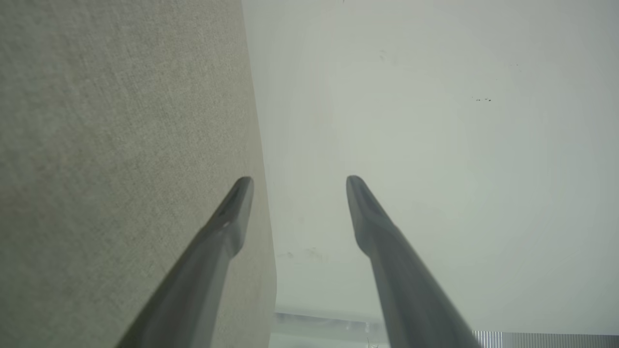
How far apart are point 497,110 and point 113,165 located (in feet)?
2.329

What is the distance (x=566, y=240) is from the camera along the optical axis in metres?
0.656

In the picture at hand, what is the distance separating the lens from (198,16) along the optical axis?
0.635ft

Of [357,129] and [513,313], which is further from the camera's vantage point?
[513,313]

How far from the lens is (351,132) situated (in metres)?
0.601

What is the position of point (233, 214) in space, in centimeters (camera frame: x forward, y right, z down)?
(8.3, -2.6, 1.7)

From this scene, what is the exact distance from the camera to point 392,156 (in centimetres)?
60.8

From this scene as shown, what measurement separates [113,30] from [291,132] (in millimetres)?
496

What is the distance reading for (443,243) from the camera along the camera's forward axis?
0.706m

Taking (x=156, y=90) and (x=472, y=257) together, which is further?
(x=472, y=257)

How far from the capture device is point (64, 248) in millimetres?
108

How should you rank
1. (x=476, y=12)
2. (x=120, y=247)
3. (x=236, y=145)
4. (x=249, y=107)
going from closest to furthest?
(x=120, y=247) < (x=236, y=145) < (x=249, y=107) < (x=476, y=12)

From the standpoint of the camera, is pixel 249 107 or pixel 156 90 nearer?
pixel 156 90

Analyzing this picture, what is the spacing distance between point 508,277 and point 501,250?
138 millimetres

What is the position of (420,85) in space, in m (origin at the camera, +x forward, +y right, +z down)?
(0.548, 0.261, -0.186)

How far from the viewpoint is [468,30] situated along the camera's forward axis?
0.483 meters

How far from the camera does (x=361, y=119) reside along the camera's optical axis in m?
0.593

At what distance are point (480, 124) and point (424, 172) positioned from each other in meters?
0.173

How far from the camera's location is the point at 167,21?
159mm

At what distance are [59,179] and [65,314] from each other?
70 mm

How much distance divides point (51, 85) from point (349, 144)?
1.803 ft

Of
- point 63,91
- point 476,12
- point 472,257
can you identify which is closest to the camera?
point 63,91

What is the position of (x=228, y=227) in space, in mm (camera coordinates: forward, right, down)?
(77, -26, 21)
